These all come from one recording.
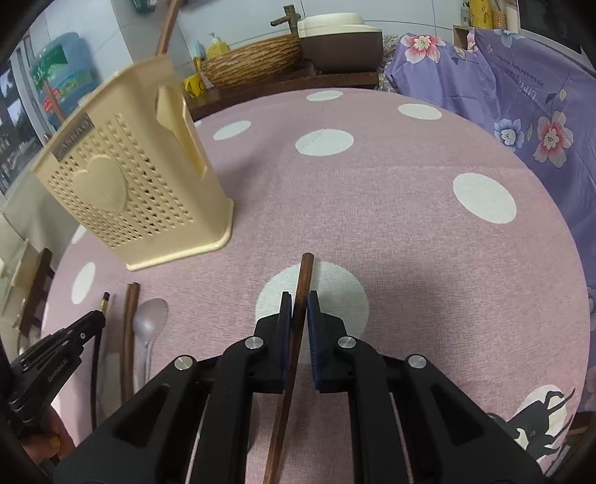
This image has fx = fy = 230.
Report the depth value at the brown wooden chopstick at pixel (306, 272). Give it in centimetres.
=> 14.6 cm
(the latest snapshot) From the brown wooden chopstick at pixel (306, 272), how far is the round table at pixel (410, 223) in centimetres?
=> 8.8 cm
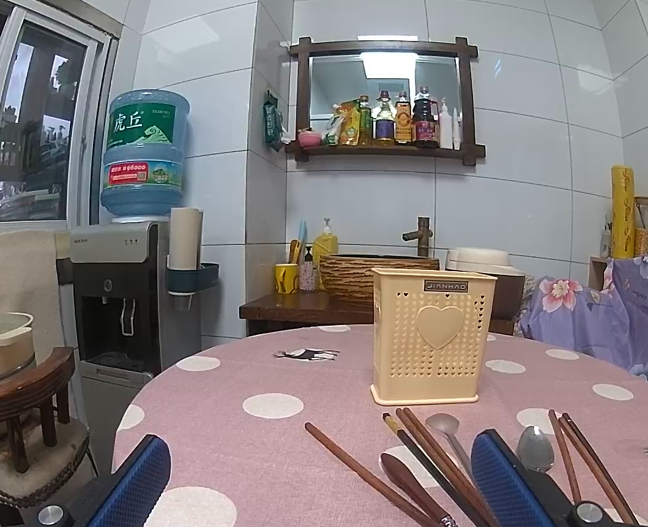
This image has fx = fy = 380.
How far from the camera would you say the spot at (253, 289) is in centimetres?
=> 121.0 cm
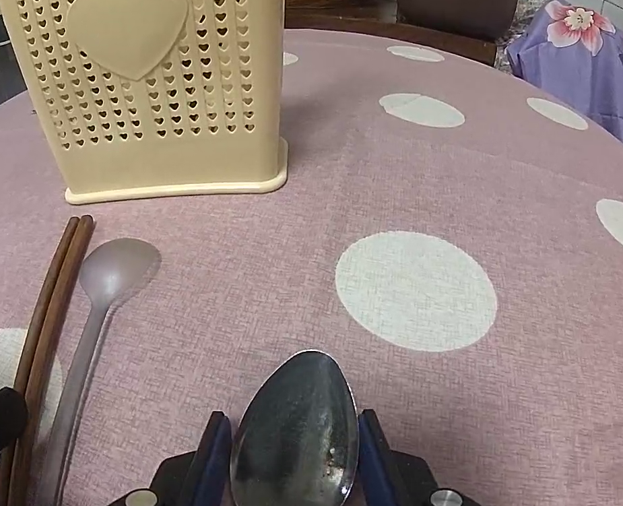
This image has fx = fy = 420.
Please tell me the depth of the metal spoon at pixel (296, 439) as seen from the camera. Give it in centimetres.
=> 9.9 cm
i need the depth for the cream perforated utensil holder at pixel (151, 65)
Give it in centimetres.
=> 16.6 cm
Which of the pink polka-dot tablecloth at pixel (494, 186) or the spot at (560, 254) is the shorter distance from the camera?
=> The spot at (560, 254)
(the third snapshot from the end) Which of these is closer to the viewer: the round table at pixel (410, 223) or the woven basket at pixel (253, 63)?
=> The round table
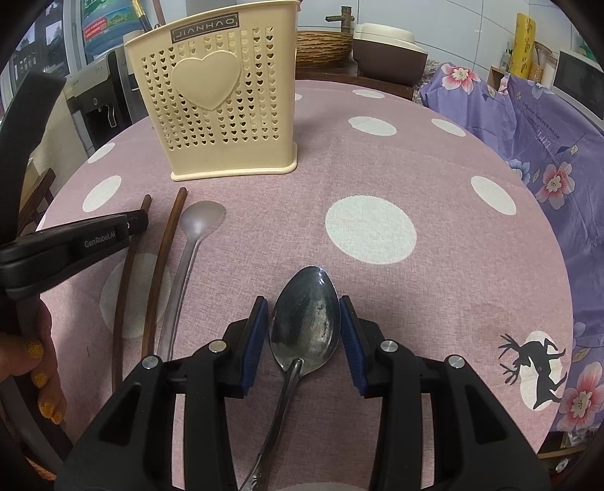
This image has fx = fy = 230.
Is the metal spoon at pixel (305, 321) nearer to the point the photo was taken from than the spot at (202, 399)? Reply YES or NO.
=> NO
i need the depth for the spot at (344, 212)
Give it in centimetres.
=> 17.8 cm
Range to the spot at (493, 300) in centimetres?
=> 12.5 cm
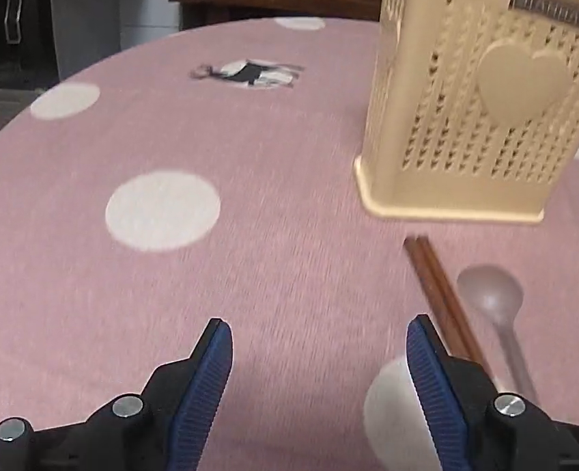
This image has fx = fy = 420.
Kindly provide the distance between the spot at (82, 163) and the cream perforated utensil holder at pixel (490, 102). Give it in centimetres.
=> 26.4 cm
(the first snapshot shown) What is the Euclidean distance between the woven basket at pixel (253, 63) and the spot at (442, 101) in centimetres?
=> 55.1 cm
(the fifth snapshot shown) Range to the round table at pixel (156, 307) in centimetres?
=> 19.2 cm
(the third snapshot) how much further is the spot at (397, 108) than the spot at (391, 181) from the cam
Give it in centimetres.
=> 8.4 cm
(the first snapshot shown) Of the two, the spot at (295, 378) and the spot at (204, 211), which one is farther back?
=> The spot at (204, 211)
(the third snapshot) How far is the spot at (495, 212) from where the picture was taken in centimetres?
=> 21.6 cm
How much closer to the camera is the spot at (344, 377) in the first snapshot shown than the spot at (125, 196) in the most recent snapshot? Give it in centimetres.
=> 18.5 cm
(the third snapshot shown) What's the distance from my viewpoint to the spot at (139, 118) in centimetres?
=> 18.6 cm
